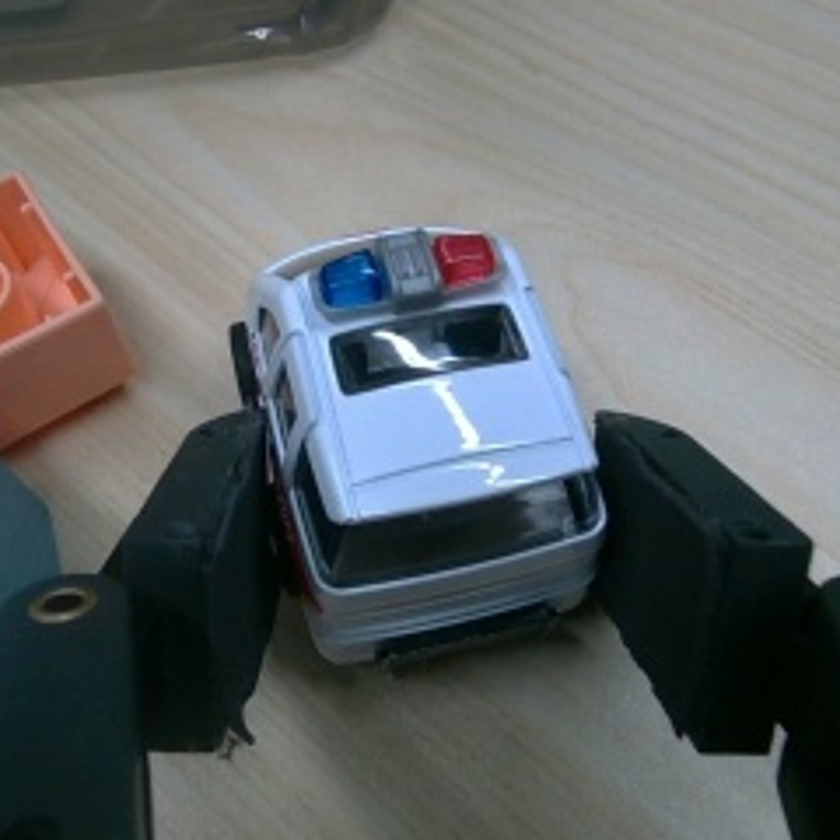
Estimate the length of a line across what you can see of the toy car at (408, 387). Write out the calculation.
Real size ≈ 4.3 cm
Edges: (370, 235), (471, 640)
Apparent size = sqrt((471 - 370)^2 + (640 - 235)^2) = 417 px
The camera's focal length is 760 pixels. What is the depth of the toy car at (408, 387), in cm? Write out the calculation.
Depth = focal length * real size / apparent size = 760 * 4.3 / 417 = 7.8 cm
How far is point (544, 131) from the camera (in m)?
0.155
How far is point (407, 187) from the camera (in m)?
0.148
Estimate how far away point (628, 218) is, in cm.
14.4
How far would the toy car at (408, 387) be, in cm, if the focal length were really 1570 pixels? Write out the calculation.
Depth = focal length * real size / apparent size = 1570 * 4.3 / 417 = 16.2 cm
